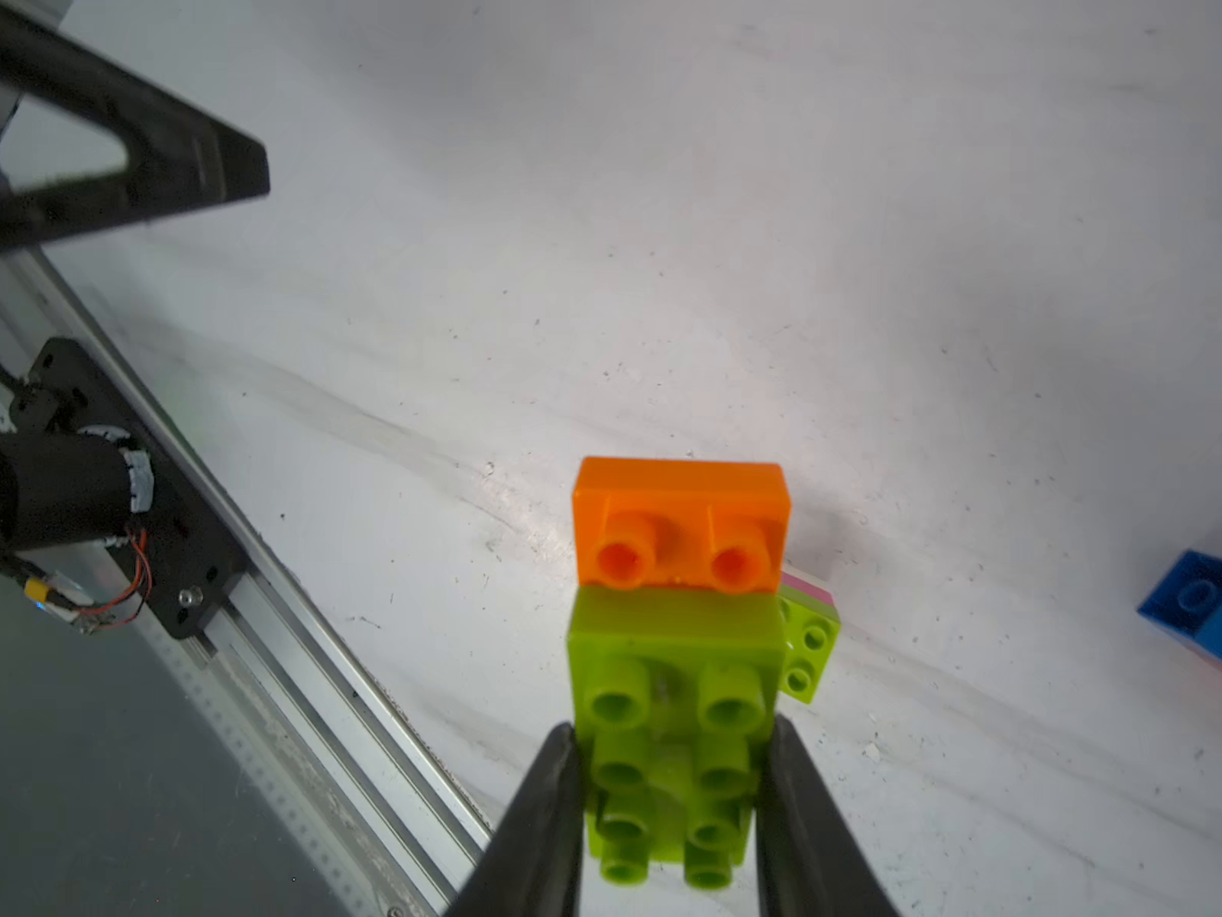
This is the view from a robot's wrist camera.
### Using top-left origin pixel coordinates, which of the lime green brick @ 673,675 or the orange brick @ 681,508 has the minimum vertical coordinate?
the orange brick

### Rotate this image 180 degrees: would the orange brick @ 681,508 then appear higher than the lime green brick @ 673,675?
no

